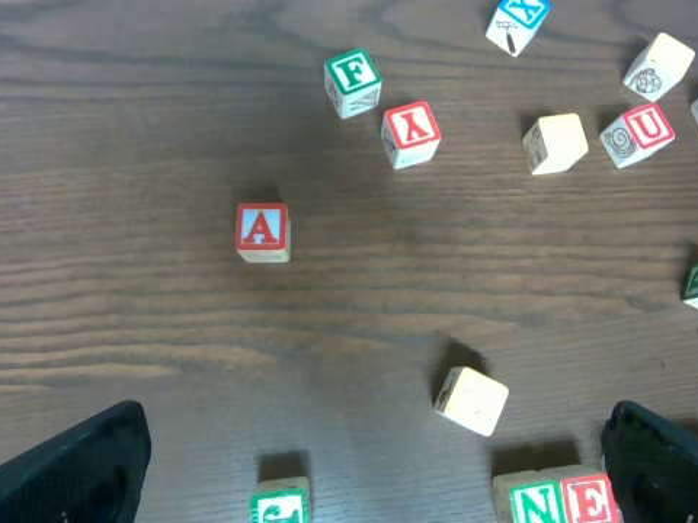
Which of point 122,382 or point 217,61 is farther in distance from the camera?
point 217,61

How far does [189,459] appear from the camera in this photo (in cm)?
28.4

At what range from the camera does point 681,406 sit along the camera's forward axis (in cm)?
30.1

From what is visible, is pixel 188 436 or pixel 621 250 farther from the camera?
pixel 621 250

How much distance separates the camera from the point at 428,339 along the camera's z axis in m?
0.306

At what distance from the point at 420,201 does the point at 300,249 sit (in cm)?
9.0

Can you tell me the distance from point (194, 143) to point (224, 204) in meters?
0.051

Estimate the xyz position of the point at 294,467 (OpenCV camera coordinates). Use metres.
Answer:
(-0.033, 0.124, 0.285)

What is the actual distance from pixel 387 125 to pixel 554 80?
15.0cm

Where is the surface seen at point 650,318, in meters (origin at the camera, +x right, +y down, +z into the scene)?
(0.209, 0.040, 0.315)

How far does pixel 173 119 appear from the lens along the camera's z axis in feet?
1.105

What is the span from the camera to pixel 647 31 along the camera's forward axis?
372mm

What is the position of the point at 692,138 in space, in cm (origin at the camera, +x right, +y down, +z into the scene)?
(26.6, -9.5, 35.0)

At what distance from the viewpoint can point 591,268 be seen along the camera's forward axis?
12.68 inches

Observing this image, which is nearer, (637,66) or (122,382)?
(122,382)

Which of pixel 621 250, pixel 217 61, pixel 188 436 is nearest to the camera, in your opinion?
pixel 188 436

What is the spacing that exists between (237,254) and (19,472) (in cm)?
25.1

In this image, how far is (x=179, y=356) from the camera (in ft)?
0.979

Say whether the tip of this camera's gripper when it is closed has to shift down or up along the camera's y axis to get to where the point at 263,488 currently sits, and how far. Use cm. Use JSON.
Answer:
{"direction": "down", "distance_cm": 9.4}

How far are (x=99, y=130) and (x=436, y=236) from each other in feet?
0.801

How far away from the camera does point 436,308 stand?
12.26 inches

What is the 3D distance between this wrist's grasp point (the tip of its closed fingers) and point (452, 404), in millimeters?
188

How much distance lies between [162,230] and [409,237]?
6.48 inches

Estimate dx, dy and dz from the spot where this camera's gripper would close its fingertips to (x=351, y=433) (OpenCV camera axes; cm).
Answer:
(-0.2, 7.2, 19.6)

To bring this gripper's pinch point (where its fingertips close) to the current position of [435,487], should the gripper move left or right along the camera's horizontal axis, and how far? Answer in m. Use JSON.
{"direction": "right", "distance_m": 0.049}

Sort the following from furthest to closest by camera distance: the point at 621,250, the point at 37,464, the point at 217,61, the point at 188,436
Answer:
the point at 217,61 > the point at 621,250 > the point at 188,436 > the point at 37,464

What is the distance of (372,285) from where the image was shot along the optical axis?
0.314 m
